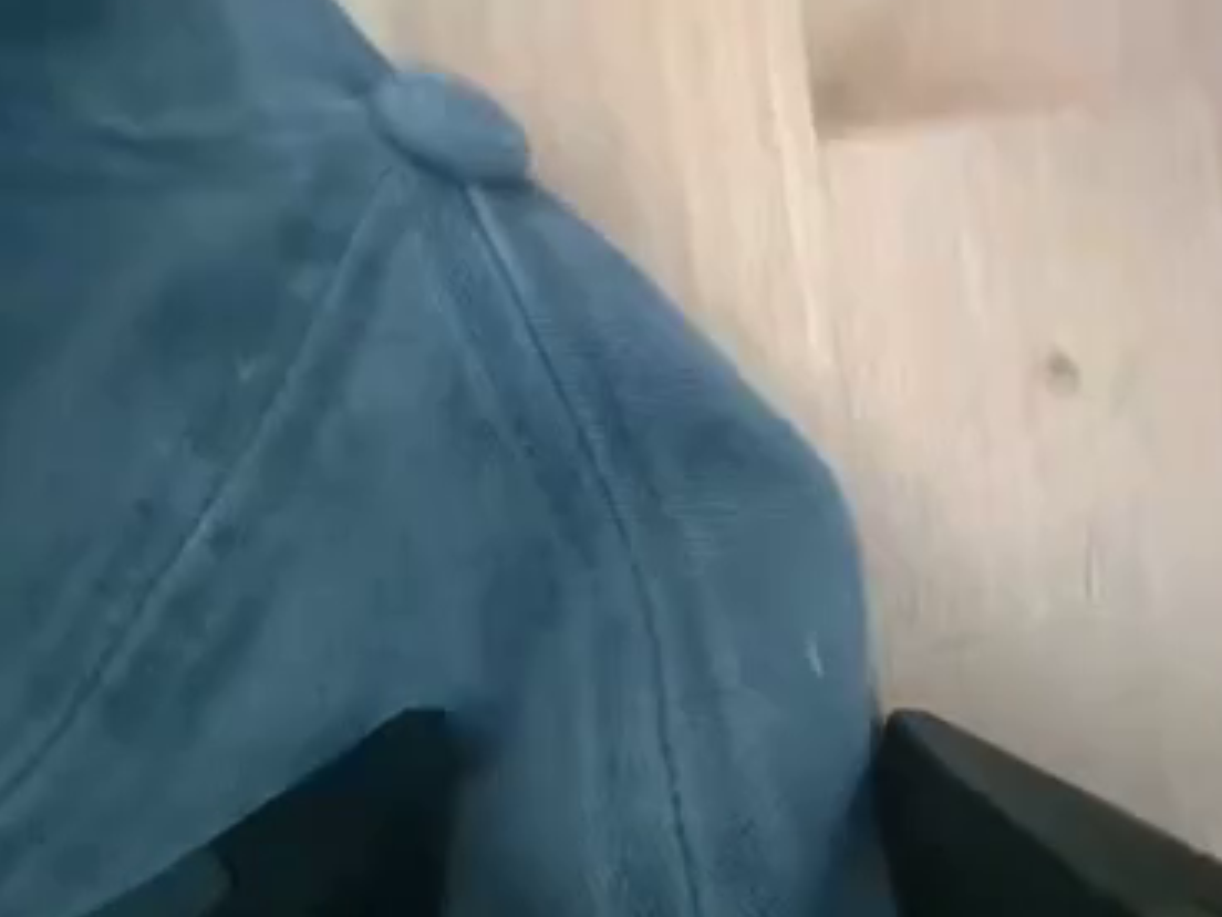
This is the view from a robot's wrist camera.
At what distance from the camera does the top button appear? Round it. Reply in plain English.
Answer:
I'd estimate 4 inches.
the depth at the grey hat? Round it. Reply in plain English.
Answer:
Depth: 4 inches.
